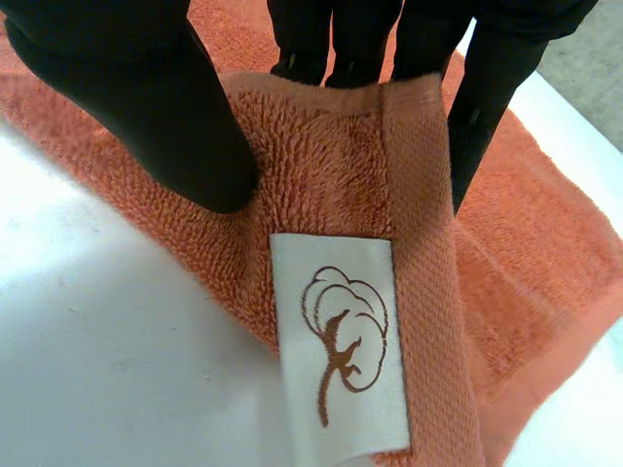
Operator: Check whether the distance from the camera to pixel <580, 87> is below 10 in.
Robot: No.
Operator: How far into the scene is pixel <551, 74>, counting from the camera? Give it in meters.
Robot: 0.480 m.
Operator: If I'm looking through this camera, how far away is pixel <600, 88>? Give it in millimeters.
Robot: 445 mm.
